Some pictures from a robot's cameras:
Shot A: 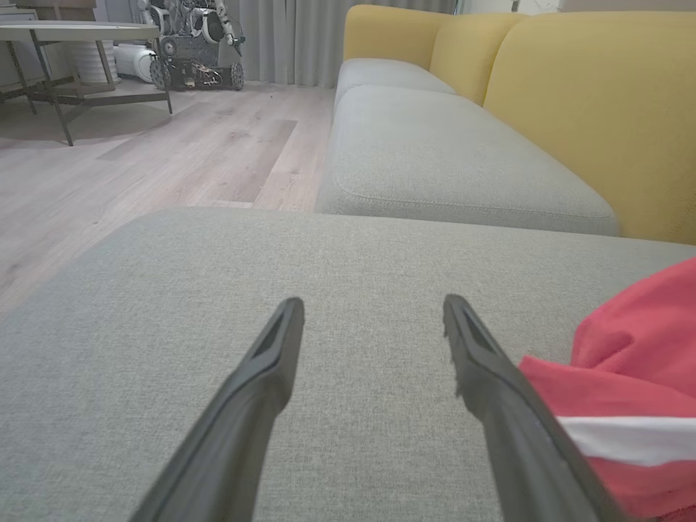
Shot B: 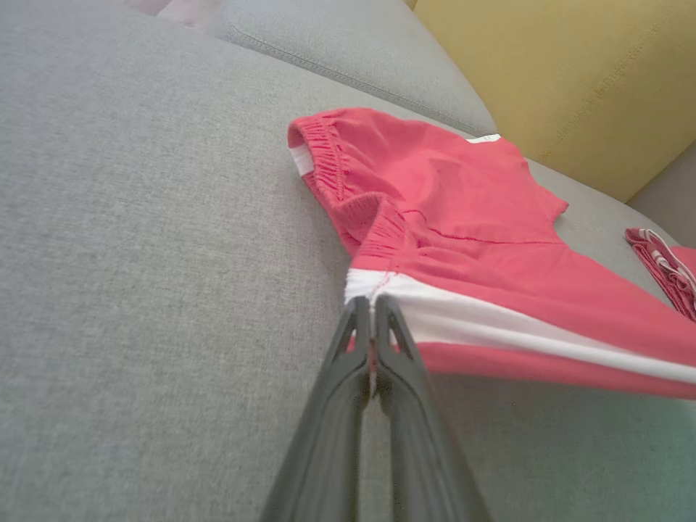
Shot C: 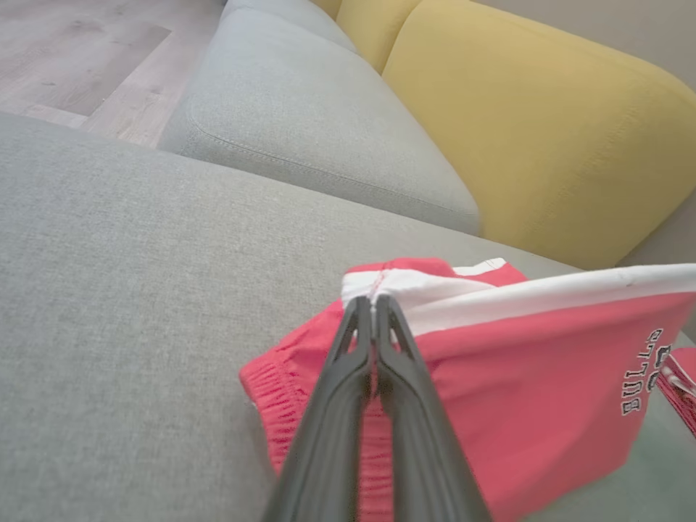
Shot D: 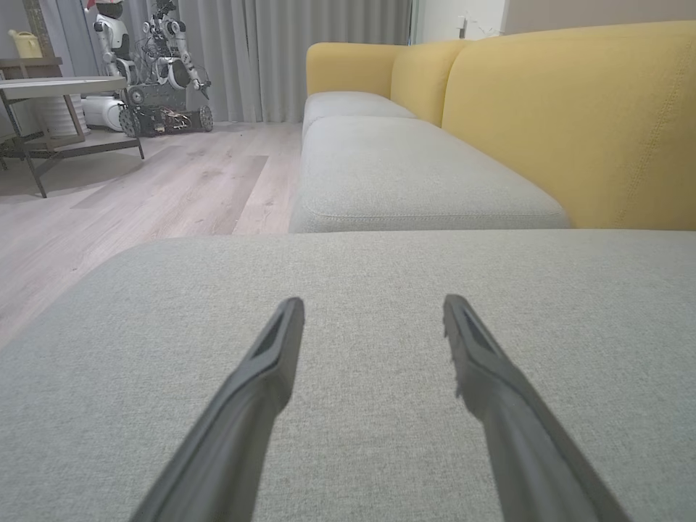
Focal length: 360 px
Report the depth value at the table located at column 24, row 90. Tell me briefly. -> Its depth is about 1526 millimetres.
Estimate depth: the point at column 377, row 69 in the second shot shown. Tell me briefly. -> 604 millimetres.
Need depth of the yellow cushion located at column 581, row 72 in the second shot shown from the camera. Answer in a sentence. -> The yellow cushion located at column 581, row 72 in the second shot shown sits about 603 millimetres away.
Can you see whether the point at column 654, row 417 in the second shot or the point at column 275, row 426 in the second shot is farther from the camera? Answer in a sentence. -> The point at column 654, row 417 in the second shot, it's more distant.
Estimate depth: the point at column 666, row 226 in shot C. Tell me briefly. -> Roughly 672 millimetres.
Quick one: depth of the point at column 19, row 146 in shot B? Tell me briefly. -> Approximately 187 millimetres.
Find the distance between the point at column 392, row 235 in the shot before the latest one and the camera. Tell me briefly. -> Looks like 377 millimetres.
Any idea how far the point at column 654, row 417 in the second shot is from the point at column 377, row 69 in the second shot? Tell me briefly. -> Somewhere around 599 millimetres.
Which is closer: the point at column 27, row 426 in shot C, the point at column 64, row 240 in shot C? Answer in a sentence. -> The nearer one is the point at column 27, row 426 in shot C.
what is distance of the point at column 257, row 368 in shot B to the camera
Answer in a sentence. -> The point at column 257, row 368 in shot B sits about 160 millimetres away.
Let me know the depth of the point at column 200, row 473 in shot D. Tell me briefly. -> That's 56 millimetres.
